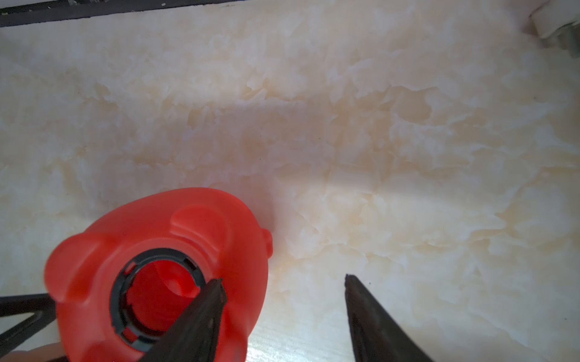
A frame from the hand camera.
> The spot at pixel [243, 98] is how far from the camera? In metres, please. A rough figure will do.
0.20
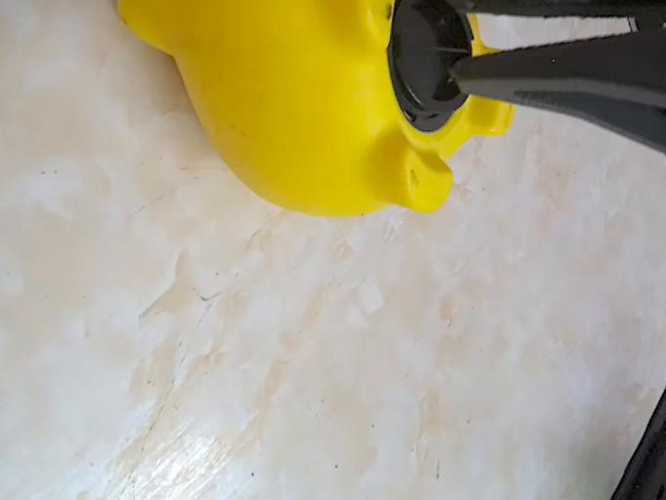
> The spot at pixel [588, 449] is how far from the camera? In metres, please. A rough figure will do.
0.44
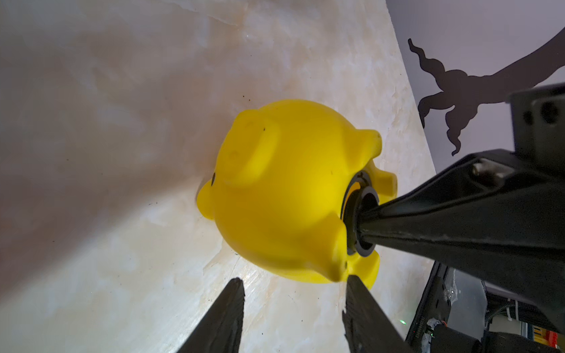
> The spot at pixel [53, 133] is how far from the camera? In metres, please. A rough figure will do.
0.13
